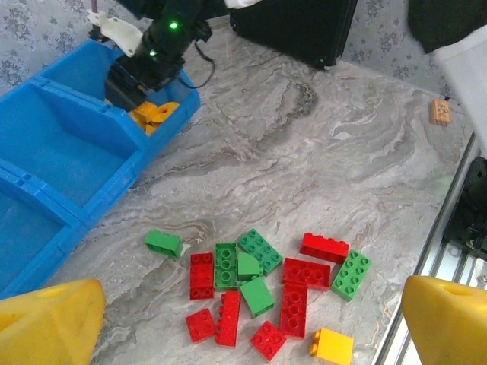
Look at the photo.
Question: If a detector's box for the green brick at (347, 281) landed squarely on the red lego at (268, 340), is the box displaced to the right or left of where it belongs?
Answer: left

Question: If the robot collected items in top-down order as shown in the photo, which of the red lego at (268, 340) or the green brick at (347, 281) would be collected later?
Answer: the red lego

